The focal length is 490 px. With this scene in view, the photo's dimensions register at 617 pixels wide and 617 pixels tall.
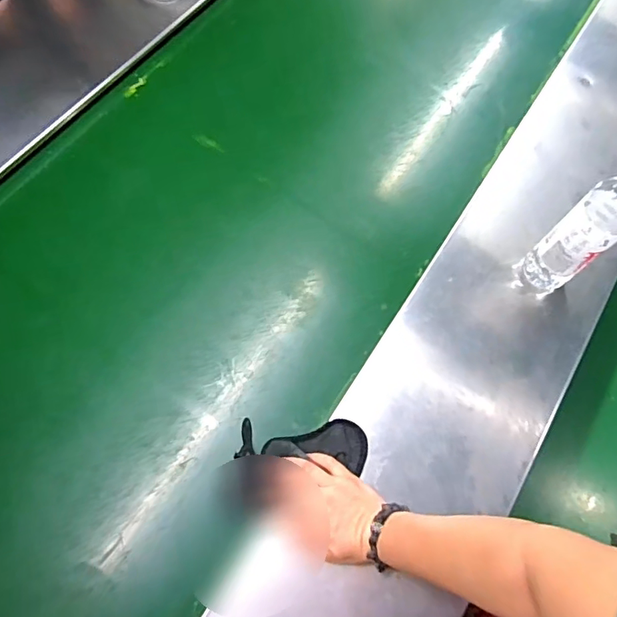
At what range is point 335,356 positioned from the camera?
670mm

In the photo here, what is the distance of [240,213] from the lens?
696 millimetres

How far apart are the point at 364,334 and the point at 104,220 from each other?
0.39m

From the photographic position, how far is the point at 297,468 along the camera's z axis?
554 mm

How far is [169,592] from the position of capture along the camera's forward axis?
0.56 metres

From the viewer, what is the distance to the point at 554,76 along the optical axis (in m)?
0.85

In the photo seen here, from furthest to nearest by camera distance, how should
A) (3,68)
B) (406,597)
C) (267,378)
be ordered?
(3,68) → (267,378) → (406,597)

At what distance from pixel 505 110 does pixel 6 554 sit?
3.087ft

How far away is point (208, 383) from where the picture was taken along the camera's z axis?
0.62 metres

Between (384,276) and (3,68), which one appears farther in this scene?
(3,68)

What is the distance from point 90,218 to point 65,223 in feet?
0.11

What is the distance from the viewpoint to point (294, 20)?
88.0 centimetres

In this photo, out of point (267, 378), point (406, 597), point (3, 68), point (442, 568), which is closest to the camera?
point (442, 568)

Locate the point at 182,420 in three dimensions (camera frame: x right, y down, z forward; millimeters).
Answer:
(-151, 133, 598)

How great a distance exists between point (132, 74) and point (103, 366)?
47.7cm

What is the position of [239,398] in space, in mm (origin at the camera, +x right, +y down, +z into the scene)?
(-86, 113, 625)

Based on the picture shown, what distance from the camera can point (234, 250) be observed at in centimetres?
67.6

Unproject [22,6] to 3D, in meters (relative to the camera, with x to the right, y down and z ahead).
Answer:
(-0.509, -0.540, 0.881)

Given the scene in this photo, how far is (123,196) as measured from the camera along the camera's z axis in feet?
2.27

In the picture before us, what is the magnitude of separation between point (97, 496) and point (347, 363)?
0.34 meters

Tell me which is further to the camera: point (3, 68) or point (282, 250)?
point (3, 68)

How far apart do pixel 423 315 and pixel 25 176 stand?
0.59 metres
